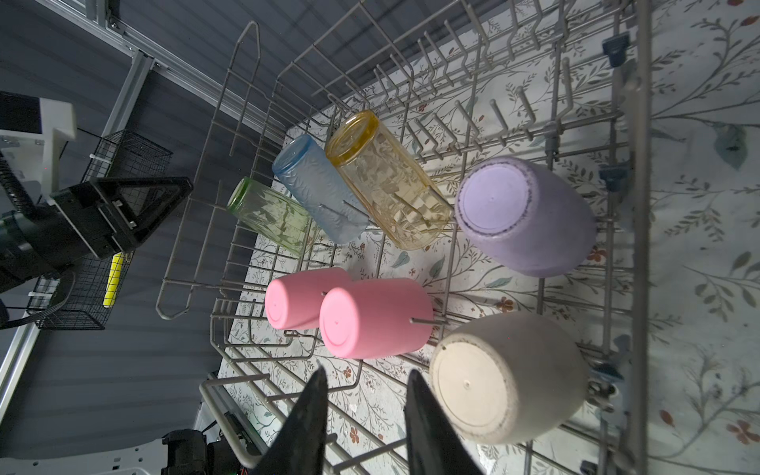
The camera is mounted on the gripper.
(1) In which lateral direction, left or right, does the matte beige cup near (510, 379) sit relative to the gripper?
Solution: Right
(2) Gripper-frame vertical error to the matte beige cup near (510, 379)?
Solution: 3.6 cm down
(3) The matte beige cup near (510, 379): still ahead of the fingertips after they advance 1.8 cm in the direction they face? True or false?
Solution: True
